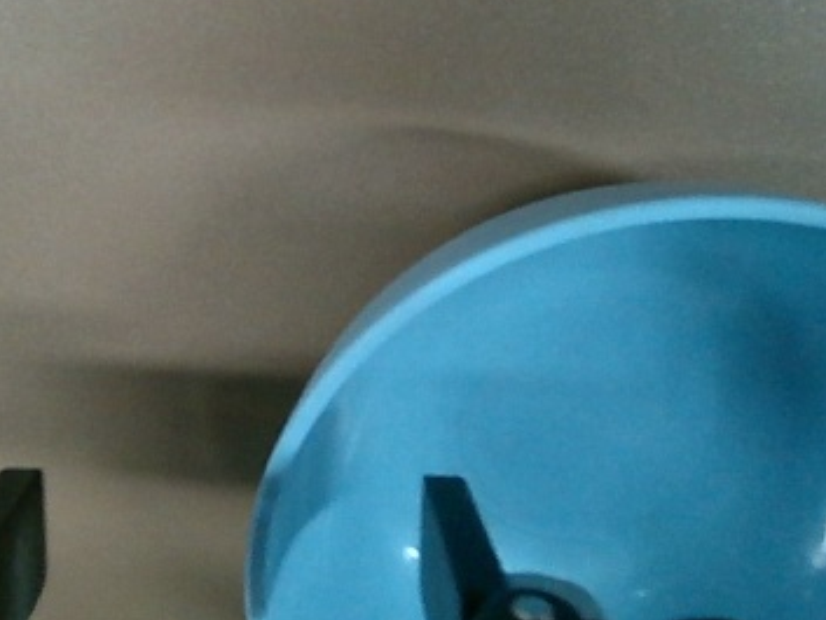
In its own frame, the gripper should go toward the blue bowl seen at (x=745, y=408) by 10.3cm right and 1.9cm up.
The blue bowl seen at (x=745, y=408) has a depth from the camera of 18.3cm.
